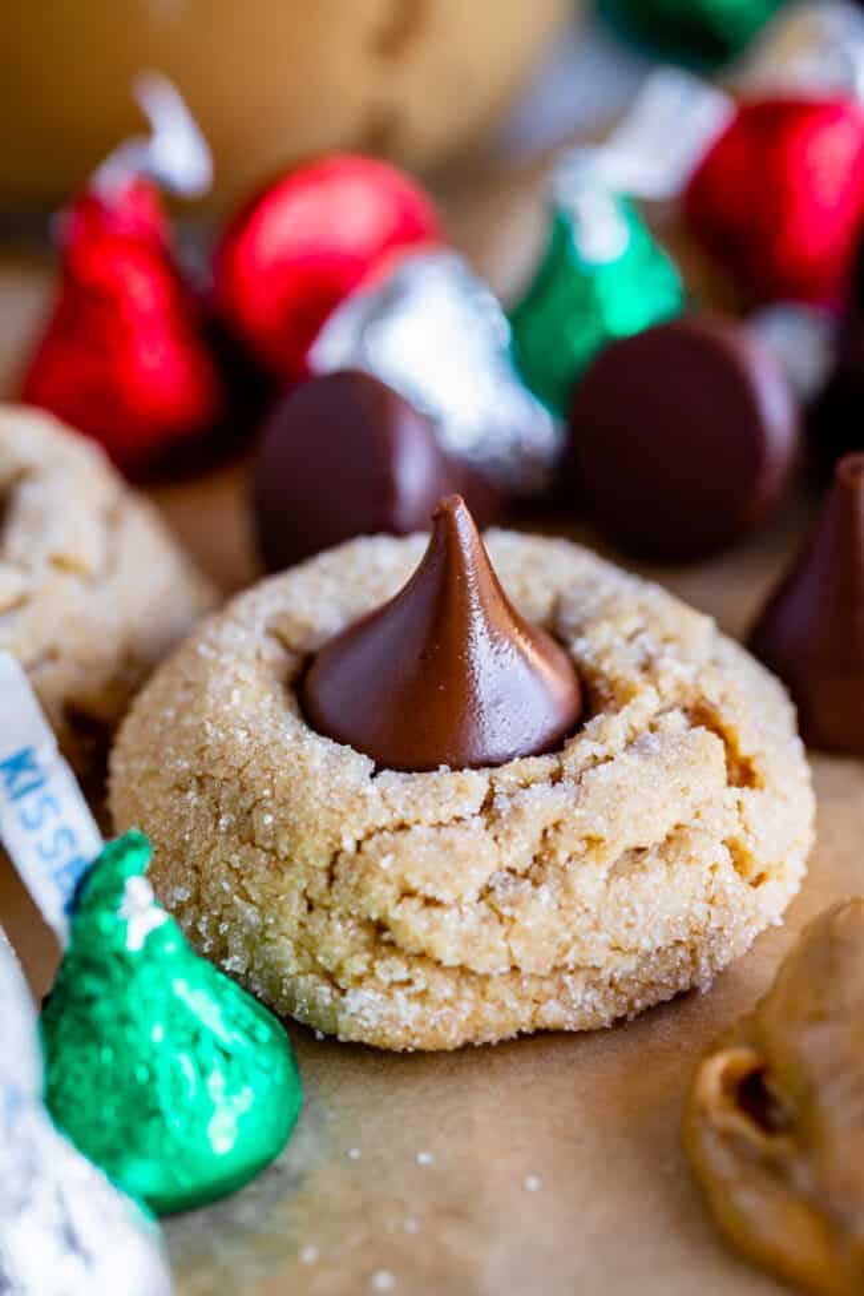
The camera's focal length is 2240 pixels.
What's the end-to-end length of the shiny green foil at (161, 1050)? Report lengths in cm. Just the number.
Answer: 2.3
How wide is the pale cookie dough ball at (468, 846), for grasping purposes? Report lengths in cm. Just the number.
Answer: 5.0
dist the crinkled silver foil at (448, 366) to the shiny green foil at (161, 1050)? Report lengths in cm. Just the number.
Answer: 8.7
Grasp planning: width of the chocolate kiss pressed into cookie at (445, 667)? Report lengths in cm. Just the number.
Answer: 1.9
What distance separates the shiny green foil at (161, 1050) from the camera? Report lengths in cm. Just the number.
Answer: 14.8
